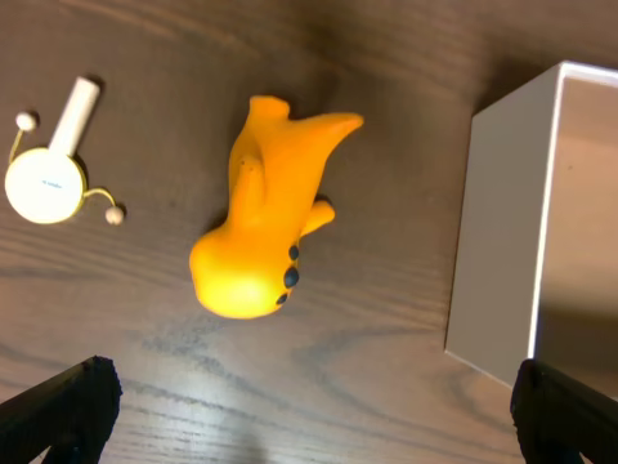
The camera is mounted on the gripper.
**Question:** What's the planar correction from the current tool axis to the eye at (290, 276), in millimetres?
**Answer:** left: 11 mm, down: 62 mm

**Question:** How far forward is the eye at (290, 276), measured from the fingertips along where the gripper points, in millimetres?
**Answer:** around 144 mm

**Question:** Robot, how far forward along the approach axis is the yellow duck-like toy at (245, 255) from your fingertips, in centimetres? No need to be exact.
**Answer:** around 14 cm

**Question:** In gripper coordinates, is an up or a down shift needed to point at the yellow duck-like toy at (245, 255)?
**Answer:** down

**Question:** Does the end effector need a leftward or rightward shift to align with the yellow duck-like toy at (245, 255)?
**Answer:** left

